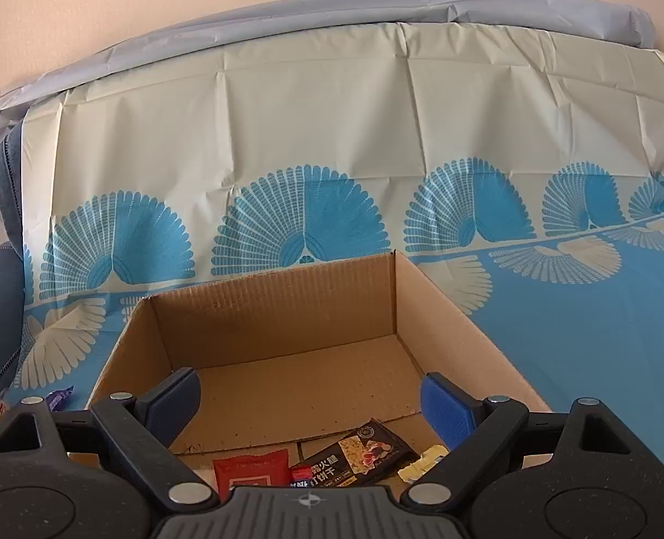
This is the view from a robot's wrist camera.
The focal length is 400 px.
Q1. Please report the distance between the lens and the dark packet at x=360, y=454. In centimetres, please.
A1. 29.1 centimetres.

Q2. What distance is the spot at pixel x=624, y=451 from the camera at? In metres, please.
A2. 0.063 metres.

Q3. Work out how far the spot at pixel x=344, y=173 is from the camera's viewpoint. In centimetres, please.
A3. 63.7 centimetres.

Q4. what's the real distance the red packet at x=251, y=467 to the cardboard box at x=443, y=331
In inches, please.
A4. 7.4 inches.

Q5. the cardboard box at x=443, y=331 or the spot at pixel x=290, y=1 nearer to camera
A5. The cardboard box at x=443, y=331.

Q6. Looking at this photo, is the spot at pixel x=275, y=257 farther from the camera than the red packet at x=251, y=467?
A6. Yep.

